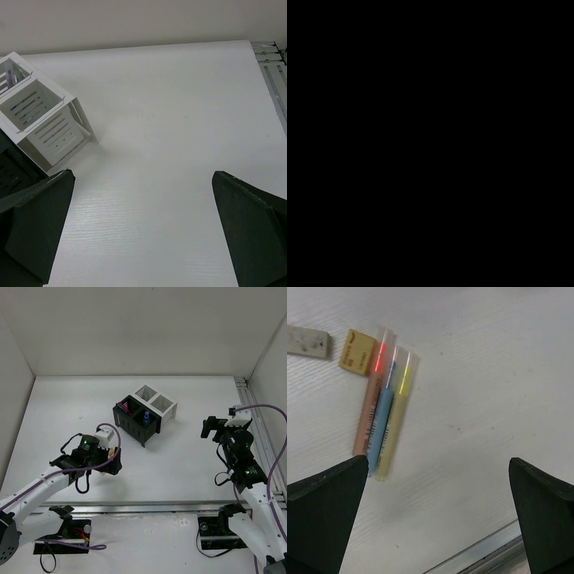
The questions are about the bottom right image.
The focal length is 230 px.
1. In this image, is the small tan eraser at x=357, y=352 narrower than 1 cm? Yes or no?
No
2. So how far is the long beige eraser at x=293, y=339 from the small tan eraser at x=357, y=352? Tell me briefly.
Estimated: 4.7 cm.
